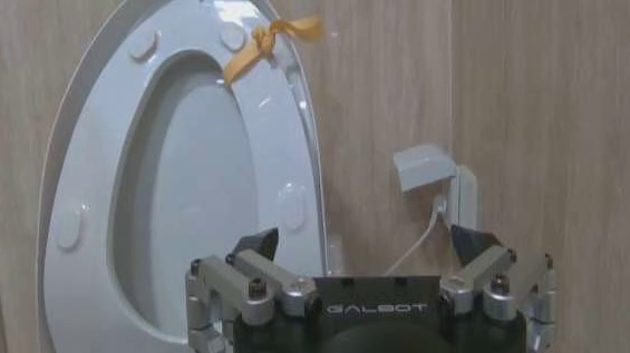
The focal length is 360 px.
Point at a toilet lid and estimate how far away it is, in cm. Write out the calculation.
Position in the image: (172, 164)
Edges: (44, 177), (319, 177)
Apparent span = 319 - 44 = 275 px
Physical span: about 39.0 cm
Distance from the camera = focal length * physical span / apparent span = 360 * 39.0 / 275 = 51.1 cm
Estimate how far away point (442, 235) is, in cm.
78.8
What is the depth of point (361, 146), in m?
0.816
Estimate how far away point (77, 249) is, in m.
0.467
